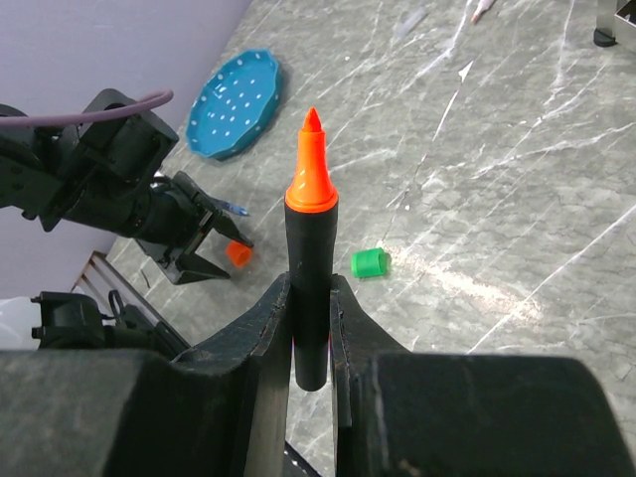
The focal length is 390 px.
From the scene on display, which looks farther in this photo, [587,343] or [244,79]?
[244,79]

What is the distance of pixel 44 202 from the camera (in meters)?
0.307

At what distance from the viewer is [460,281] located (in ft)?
1.096

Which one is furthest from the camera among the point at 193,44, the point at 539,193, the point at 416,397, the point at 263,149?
the point at 193,44

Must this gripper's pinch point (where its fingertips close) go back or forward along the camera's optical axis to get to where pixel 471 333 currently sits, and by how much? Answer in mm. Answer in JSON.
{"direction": "forward", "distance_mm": 165}

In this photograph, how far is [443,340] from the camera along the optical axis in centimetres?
32.5

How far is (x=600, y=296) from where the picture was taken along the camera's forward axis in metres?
0.275

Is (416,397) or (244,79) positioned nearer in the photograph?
(416,397)

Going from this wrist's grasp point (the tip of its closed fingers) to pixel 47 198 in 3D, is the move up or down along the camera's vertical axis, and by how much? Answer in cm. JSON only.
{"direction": "up", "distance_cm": 4.9}

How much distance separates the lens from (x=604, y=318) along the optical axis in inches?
10.61

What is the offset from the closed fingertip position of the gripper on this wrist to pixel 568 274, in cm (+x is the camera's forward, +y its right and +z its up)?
(14.2, 18.9, -1.0)

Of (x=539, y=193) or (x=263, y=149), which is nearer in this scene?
(x=539, y=193)

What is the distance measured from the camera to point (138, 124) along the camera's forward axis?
31.9 cm

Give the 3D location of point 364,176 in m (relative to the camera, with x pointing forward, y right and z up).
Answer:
(0.434, 0.043, 0.067)

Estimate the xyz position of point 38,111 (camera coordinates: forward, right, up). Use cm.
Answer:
(59.3, -44.1, 19.1)

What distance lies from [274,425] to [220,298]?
1.386ft

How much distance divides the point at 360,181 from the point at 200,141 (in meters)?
0.327

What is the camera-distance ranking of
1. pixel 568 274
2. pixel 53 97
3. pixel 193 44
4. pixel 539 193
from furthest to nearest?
pixel 193 44
pixel 53 97
pixel 539 193
pixel 568 274

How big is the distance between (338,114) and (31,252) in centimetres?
56.4

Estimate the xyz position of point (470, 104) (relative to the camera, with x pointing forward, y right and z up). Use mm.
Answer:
(392, 147, 133)

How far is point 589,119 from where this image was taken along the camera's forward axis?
0.323 meters

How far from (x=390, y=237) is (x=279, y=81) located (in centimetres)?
31.9

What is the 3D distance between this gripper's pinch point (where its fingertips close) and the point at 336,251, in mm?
270

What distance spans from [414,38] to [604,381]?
1.328ft

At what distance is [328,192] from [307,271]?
0.087 feet

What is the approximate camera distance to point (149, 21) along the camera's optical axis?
2.180 ft

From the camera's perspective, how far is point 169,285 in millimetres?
561
